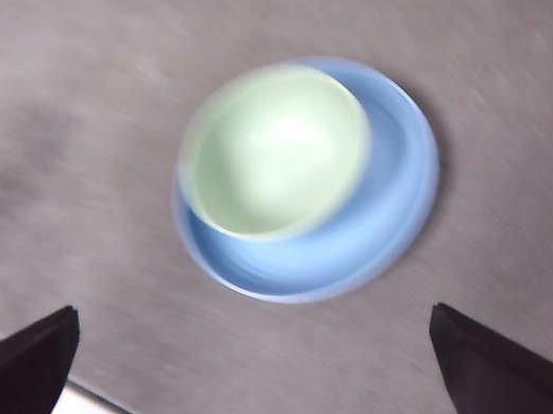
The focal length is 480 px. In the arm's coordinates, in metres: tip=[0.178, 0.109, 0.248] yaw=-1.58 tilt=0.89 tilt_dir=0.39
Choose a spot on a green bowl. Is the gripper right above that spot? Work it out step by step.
Green bowl: at (278, 143)
Spot straight below the gripper: (403, 385)
Error right in the image: about -0.076 m
Error up in the image: about 0.189 m
Image right, in the arm's axes = (cos(yaw), sin(yaw)) = (cos(-1.58), sin(-1.58)) = (-0.009, -1.000)
Image up, in the arm's axes = (-sin(yaw), cos(yaw)) = (1.000, -0.009)
Move = error right * image right + error up * image up = -0.076 * (-0.009, -1.000) + 0.189 * (1.000, -0.009) = (0.190, 0.074) m
Target = tip + move = (0.178, 0.109) + (0.190, 0.074) = (0.368, 0.183) m
Distance to move = sqrt(0.190^2 + 0.074^2) = 0.204 m
Lined up (within 0.02 m)? 0.204 >= 0.02, so no
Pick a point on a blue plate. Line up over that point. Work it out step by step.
Blue plate: at (324, 262)
Spot straight below the gripper: (403, 385)
Error right in the image: about -0.045 m
Error up in the image: about 0.085 m
Image right, in the arm's axes = (cos(yaw), sin(yaw)) = (cos(-1.58), sin(-1.58)) = (-0.009, -1.000)
Image up, in the arm's axes = (-sin(yaw), cos(yaw)) = (1.000, -0.009)
Move = error right * image right + error up * image up = -0.045 * (-0.009, -1.000) + 0.085 * (1.000, -0.009) = (0.085, 0.044) m
Target = tip + move = (0.178, 0.109) + (0.085, 0.044) = (0.263, 0.153) m
Distance to move = sqrt(0.085^2 + 0.044^2) = 0.096 m
Lined up before the move (within 0.02 m)? 0.096 >= 0.02, so no
